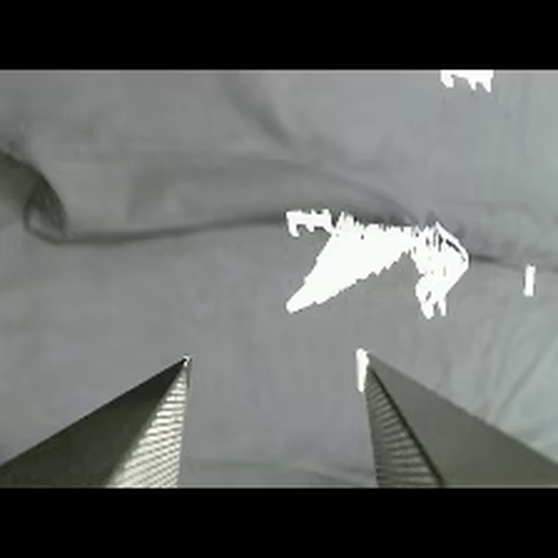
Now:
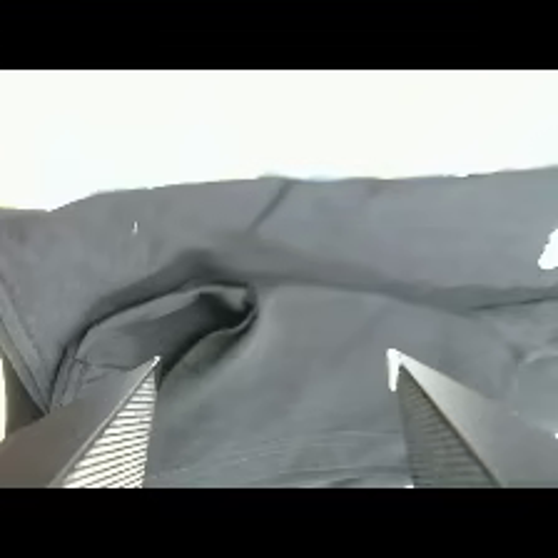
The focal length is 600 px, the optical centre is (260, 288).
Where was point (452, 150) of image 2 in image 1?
out of view
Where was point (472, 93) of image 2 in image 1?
out of view
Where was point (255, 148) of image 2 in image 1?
out of view
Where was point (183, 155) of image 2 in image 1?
out of view
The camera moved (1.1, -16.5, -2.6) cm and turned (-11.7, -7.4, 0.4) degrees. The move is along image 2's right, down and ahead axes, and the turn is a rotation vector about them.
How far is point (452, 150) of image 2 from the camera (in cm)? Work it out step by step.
Same point in image 1: out of view, so can't triangulate
Depth ≈ 30.0 cm
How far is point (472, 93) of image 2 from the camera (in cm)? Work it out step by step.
Same point in image 1: out of view, so can't triangulate
Depth ≈ 29.2 cm
